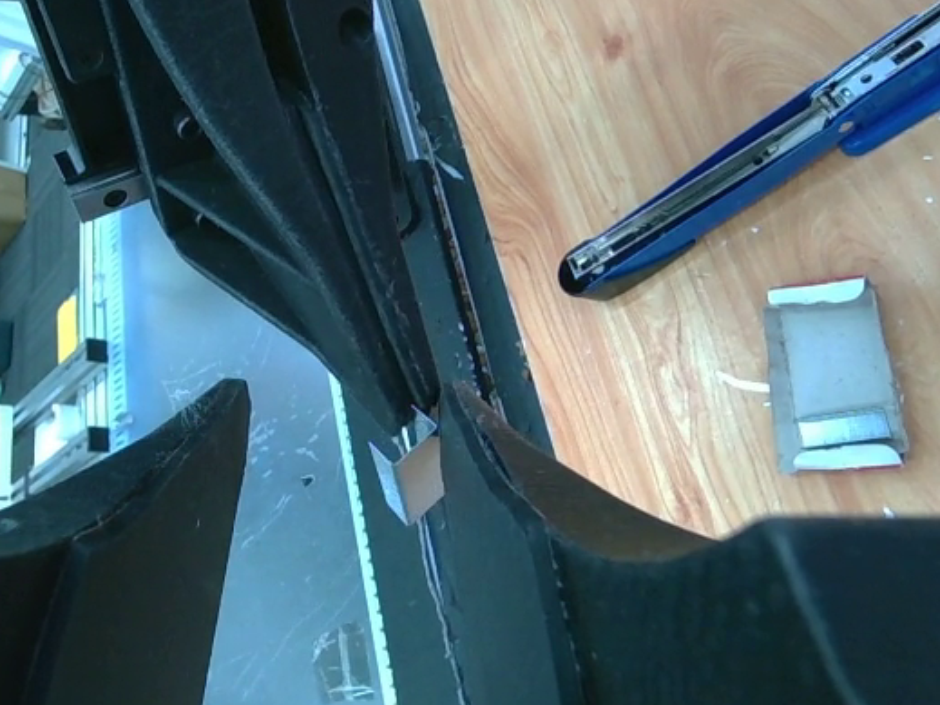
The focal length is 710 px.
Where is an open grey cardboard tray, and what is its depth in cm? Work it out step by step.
Pixel: (835, 376)
Edge pixels: (818, 285), (845, 468)
Size in the image = sqrt((845 - 818)**2 + (468 - 285)**2) = 185 px
Physical size ~ 7.7 cm
Distance = focal length * physical size / size in the image = 710 * 7.7 / 185 = 29.6 cm
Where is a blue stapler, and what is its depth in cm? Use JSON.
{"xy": [741, 173], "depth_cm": 32.1}
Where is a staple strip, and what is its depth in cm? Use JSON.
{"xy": [413, 477], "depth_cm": 14.8}
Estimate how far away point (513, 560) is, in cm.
7.6
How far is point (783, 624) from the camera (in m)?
0.033
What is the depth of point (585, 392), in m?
0.384
